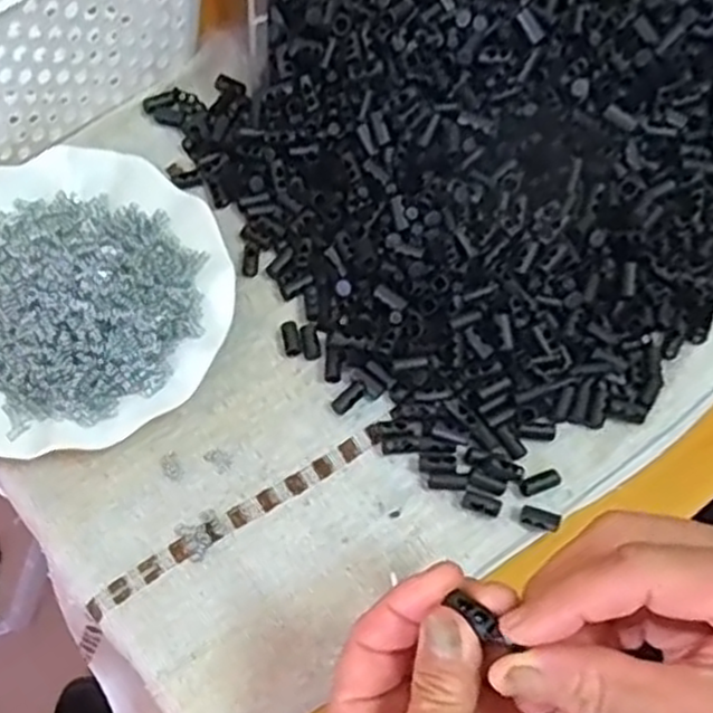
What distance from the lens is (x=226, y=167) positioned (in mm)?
498

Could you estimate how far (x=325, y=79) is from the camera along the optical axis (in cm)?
49.0

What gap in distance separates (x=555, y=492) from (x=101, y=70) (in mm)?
344

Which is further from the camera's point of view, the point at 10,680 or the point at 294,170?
the point at 10,680

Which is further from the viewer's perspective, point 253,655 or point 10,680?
point 10,680

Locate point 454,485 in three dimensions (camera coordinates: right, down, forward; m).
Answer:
(0.046, 0.068, 0.428)

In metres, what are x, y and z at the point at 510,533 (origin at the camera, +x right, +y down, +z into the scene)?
(0.073, 0.091, 0.423)

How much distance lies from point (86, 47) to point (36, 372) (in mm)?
186

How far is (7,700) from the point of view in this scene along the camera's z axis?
78.9cm

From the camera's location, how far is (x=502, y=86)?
492mm

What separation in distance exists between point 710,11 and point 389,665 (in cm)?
42.0

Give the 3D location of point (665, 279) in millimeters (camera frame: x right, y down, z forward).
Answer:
(155, -34, 493)

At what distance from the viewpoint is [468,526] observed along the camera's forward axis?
1.381 feet

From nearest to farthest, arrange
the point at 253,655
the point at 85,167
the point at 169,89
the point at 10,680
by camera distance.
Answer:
the point at 253,655, the point at 85,167, the point at 169,89, the point at 10,680

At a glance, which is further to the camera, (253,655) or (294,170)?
(294,170)

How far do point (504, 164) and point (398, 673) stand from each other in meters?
0.29

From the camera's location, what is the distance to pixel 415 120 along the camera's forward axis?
0.48 m

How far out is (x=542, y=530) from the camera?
42.1 centimetres

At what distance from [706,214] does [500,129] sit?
0.12 m

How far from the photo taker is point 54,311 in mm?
399

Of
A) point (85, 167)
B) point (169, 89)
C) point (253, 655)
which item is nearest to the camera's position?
point (253, 655)

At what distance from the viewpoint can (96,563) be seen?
1.249 feet

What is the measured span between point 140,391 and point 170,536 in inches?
2.99
